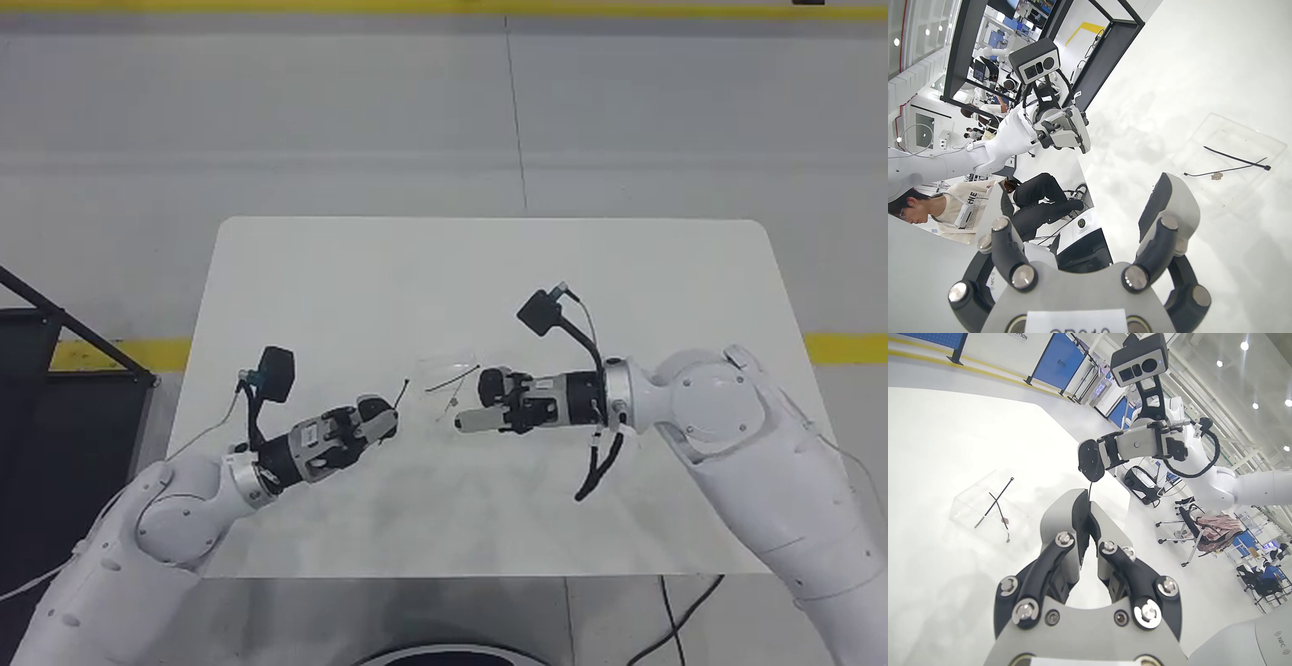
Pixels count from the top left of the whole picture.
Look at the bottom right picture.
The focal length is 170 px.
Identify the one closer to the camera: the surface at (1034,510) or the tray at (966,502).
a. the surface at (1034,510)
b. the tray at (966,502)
b.
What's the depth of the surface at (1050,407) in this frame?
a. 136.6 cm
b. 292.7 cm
b.
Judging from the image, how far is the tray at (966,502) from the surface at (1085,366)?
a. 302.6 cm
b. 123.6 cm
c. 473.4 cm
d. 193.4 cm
c.
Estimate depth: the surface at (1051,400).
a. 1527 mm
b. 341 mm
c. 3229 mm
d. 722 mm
c.
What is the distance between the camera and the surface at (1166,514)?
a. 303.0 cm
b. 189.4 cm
a.
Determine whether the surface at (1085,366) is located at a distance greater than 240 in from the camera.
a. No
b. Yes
a.
